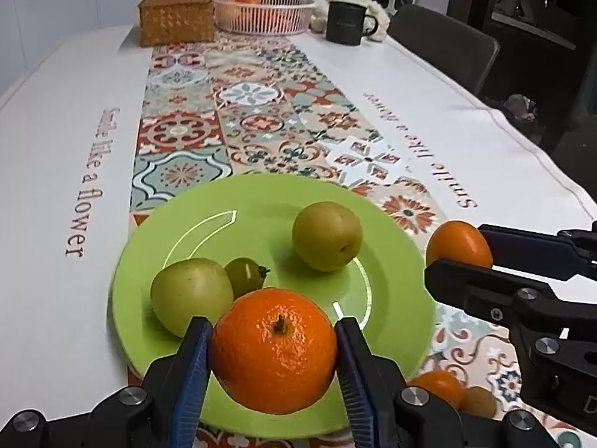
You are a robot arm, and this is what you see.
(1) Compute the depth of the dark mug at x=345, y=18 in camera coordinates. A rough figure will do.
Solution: 0.70 m
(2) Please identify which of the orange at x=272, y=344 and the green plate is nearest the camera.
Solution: the orange
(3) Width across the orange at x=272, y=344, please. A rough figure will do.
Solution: 0.04 m
